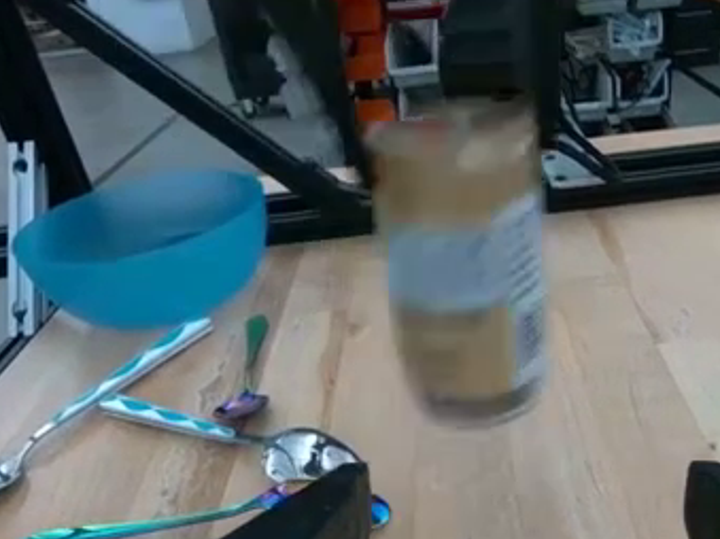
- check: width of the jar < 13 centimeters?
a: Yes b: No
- a
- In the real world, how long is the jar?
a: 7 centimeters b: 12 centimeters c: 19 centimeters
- b
